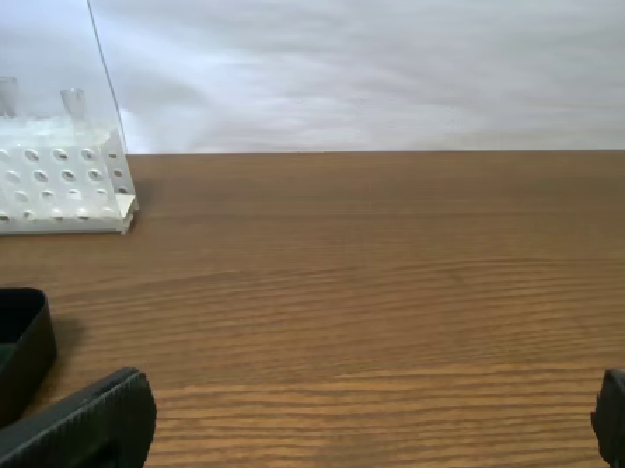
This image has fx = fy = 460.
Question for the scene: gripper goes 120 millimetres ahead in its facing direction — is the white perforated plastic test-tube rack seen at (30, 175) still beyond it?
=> Yep
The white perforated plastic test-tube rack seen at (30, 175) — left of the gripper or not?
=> Yep
